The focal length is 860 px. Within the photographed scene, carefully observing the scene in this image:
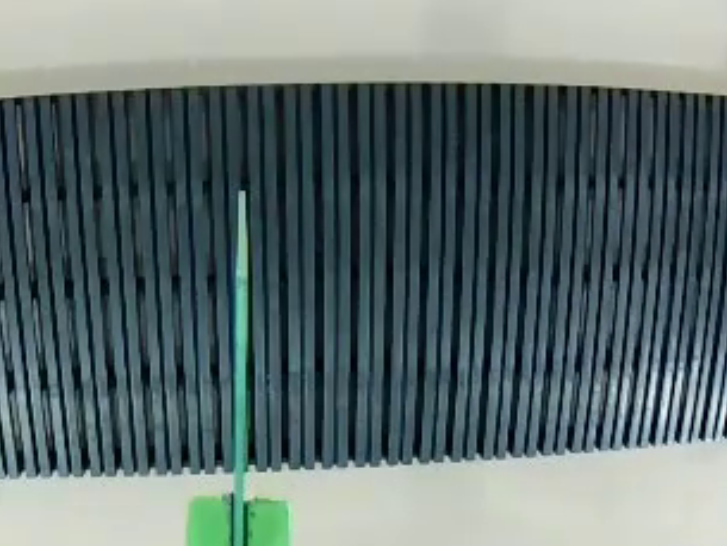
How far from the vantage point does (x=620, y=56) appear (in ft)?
1.31

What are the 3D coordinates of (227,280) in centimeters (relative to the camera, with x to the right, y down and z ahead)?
(-5.9, 0.3, 37.0)

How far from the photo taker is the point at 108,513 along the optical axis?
1.335 ft

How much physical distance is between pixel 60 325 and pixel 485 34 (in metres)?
0.23

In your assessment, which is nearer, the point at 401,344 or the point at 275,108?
the point at 275,108

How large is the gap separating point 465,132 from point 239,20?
11.1 cm

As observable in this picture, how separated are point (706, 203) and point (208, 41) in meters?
0.25

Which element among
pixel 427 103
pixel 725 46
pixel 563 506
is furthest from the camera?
pixel 563 506

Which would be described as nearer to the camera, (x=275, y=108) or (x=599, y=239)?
(x=275, y=108)

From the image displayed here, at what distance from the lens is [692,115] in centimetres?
38.8

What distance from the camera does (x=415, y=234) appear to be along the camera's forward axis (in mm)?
378

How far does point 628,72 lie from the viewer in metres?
0.40

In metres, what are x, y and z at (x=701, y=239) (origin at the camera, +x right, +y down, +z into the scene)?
(0.170, -0.018, 0.405)

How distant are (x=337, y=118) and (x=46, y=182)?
0.13 meters

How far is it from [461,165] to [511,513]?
0.19 m

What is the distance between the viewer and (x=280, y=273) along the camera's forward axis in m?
0.37

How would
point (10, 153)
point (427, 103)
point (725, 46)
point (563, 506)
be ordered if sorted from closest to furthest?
point (10, 153)
point (427, 103)
point (725, 46)
point (563, 506)

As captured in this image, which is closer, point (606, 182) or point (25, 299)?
point (25, 299)

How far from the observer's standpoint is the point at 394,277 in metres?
0.38

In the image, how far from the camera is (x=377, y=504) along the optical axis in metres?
0.43

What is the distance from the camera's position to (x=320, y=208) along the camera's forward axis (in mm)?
372

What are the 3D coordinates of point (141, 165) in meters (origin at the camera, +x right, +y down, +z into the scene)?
(-0.093, -0.046, 0.350)

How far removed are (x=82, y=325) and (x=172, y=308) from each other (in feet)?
0.14
